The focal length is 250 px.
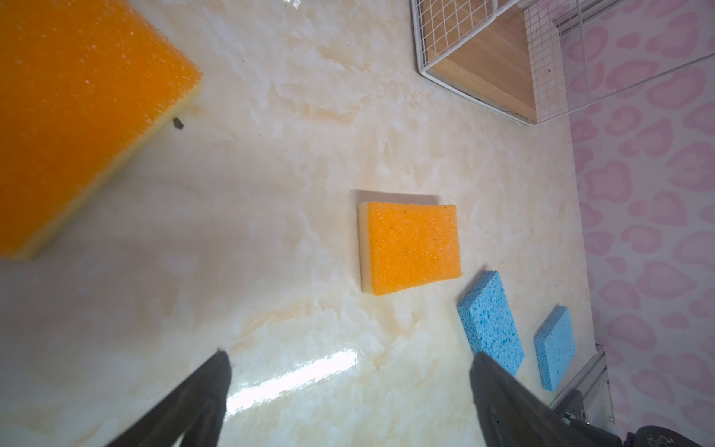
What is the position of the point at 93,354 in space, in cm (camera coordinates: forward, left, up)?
(11.9, 12.1, -5.8)

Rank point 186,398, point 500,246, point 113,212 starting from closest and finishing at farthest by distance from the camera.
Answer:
point 186,398, point 113,212, point 500,246

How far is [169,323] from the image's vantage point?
0.447ft

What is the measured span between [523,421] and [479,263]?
27.5cm

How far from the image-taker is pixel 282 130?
0.18m

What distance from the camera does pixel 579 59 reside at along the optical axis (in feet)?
2.00

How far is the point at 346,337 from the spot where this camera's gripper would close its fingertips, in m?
0.11

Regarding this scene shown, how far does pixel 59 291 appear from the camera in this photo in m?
0.12

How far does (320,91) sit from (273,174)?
80 millimetres

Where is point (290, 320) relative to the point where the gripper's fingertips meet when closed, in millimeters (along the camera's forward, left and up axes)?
(79, 39, -12)

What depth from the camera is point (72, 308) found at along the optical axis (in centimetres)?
11.7

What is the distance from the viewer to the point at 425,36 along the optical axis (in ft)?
0.88

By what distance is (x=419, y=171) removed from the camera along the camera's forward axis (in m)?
0.27

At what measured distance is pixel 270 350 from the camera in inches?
6.47

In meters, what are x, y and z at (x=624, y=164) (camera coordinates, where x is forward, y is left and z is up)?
(0.554, -0.613, 0.121)

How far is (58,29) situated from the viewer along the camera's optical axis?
11.0cm

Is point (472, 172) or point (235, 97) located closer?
point (235, 97)

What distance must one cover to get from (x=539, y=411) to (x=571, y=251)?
60.7cm

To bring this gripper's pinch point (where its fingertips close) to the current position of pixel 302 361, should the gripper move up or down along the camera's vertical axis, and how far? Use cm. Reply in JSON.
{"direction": "down", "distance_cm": 3.9}

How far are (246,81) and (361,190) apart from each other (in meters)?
0.11

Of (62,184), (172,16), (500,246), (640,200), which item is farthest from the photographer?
(640,200)

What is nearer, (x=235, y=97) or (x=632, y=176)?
(x=235, y=97)

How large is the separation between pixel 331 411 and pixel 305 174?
16.5 centimetres

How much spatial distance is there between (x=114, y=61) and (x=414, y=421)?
31.7 centimetres

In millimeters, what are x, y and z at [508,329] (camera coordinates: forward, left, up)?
(311, -200, -123)

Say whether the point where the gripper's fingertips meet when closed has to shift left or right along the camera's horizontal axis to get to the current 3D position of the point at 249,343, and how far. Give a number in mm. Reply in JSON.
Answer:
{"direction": "left", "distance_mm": 61}

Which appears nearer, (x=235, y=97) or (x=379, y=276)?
(x=235, y=97)
